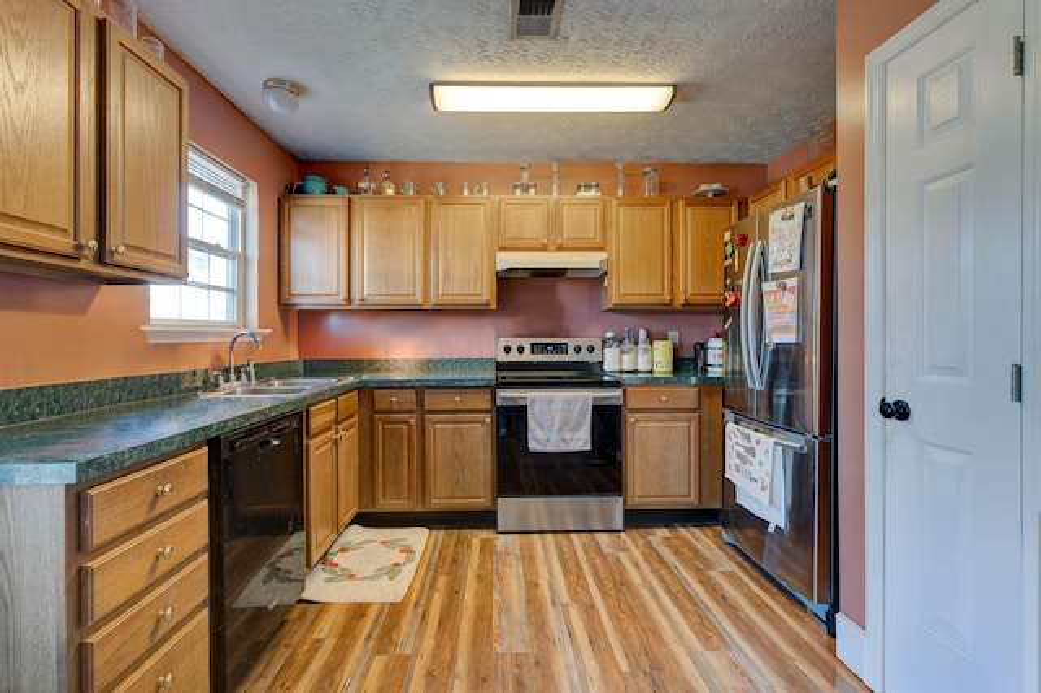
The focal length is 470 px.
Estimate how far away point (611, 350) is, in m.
3.455
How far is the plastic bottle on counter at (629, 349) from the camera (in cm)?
339.8
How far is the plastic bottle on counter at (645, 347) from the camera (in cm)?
339.1
